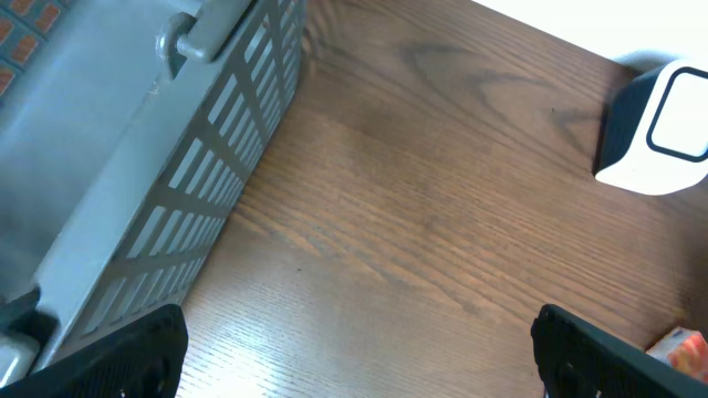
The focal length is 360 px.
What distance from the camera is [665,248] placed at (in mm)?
420

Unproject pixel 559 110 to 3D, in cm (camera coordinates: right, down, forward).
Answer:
(24.2, -10.7, 42.5)

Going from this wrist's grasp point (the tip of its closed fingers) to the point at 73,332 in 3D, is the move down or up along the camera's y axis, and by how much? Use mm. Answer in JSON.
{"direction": "down", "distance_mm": 20}

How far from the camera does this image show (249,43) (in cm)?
18.9

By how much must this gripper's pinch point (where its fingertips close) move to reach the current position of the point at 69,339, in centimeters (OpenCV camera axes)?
(-11.5, 2.3, 4.9)

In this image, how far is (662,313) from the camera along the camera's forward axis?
411 millimetres

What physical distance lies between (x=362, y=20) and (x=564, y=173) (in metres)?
0.29

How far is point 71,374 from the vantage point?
6.4 cm

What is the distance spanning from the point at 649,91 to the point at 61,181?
23.24 inches

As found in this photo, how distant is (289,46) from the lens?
10.59 inches

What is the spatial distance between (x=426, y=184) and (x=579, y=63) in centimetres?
25.1

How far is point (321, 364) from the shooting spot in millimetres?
357

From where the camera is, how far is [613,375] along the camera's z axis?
0.06 metres

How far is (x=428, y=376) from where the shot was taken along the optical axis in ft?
1.21

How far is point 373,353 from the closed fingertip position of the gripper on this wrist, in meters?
0.30

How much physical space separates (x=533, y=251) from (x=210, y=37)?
379mm

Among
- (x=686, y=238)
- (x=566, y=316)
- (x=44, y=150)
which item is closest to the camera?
(x=566, y=316)

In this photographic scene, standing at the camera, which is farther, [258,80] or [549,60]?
[549,60]

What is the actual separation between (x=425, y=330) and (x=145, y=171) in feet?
1.02

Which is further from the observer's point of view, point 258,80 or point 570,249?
point 570,249

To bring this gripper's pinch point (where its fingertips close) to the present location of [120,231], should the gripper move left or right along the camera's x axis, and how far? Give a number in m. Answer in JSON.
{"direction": "left", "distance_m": 0.097}

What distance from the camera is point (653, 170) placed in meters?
0.36

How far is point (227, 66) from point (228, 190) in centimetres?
14.4

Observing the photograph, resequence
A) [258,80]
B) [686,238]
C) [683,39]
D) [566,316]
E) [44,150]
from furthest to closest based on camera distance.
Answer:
[686,238]
[683,39]
[44,150]
[258,80]
[566,316]

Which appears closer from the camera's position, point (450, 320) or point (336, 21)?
point (450, 320)

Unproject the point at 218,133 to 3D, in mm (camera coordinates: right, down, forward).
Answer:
(-79, -38, 206)

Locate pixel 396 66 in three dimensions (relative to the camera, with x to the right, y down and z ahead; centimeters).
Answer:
(4.6, -15.1, 40.7)
